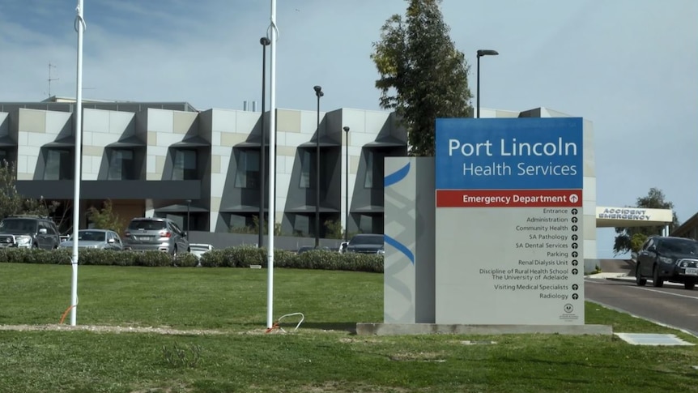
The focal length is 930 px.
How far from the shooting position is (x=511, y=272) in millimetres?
13617

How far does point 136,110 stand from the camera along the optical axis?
76875mm

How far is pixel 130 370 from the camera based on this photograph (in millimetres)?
9234

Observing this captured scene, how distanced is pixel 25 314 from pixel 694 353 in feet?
34.7

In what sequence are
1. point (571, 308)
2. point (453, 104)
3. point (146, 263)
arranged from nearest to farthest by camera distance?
point (571, 308) → point (146, 263) → point (453, 104)

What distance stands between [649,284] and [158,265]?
17.6 metres

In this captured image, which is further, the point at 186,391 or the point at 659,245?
the point at 659,245

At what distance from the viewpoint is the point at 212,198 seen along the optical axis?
6306 centimetres

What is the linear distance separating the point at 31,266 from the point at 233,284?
8094 mm

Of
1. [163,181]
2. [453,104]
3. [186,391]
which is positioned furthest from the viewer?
[163,181]

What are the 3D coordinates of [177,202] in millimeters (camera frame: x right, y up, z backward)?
(-11149, -369, -60500)

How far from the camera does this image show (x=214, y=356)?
33.1 ft

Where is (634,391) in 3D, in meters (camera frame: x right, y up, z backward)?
(2.59, -1.77, -8.45)

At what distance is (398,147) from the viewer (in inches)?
2512

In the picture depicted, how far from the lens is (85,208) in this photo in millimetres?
62219

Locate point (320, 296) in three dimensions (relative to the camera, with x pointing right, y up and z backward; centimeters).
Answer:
(-64, -223, -2077)

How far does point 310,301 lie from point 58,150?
161 feet

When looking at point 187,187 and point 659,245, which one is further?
point 187,187

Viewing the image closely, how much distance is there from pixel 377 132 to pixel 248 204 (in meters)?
10.2

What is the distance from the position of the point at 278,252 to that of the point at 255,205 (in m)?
31.3

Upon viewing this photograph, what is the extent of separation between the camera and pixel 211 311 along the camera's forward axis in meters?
16.9

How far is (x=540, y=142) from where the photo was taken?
13492mm
